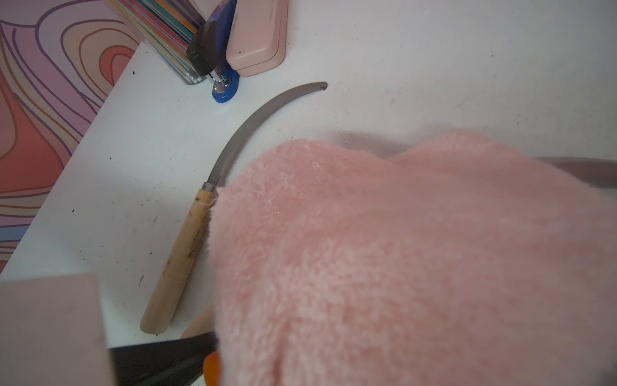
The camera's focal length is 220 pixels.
[request] Distance between the blue stapler located at <224, 90> and the point at <330, 49> please
A rough figure will do.
[reply] 14 centimeters
[request] So how far away from us is the blue stapler located at <224, 90> in this picture? A rough figure will do.
[reply] 28 centimeters
[request] Which is closest to the camera between the smooth pink round-cornered case located at <256, 33> and the point at <113, 79>?
[reply] the smooth pink round-cornered case located at <256, 33>
